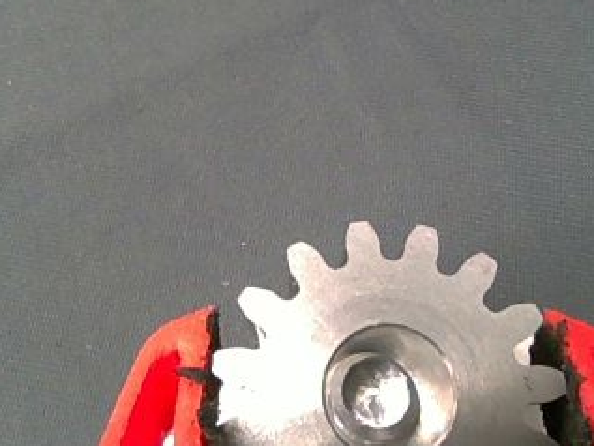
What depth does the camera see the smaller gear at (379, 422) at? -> From where the picture was taken, the smaller gear at (379, 422) is about 81 mm away.
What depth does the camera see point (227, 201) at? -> From where the picture was taken, point (227, 201) is about 166 mm away.
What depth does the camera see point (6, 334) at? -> From where the picture was taken, point (6, 334) is about 160 mm away.
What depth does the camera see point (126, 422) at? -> From where the picture was taken, point (126, 422) is about 76 mm away.
